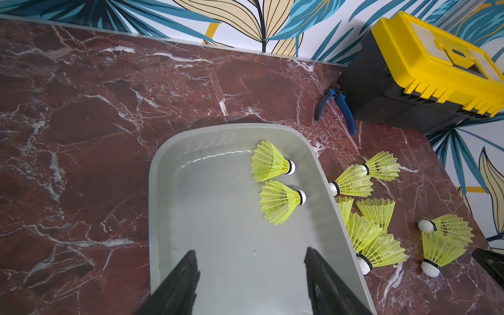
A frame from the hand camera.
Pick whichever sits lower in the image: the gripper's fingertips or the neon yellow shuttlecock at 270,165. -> The gripper's fingertips.
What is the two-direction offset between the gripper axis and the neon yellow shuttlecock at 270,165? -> Right 0.031 m, down 0.054 m.
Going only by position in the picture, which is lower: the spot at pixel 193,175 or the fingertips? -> The fingertips.
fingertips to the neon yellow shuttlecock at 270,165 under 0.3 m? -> Yep.
